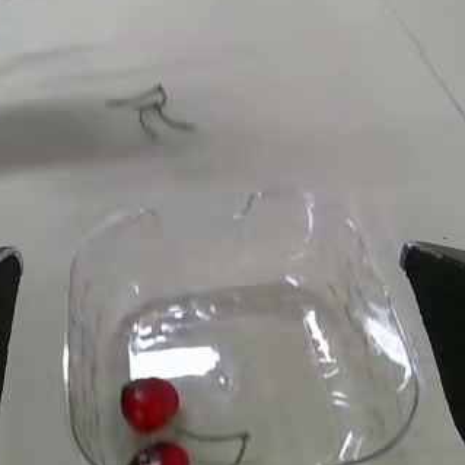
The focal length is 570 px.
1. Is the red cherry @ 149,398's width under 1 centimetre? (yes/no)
no
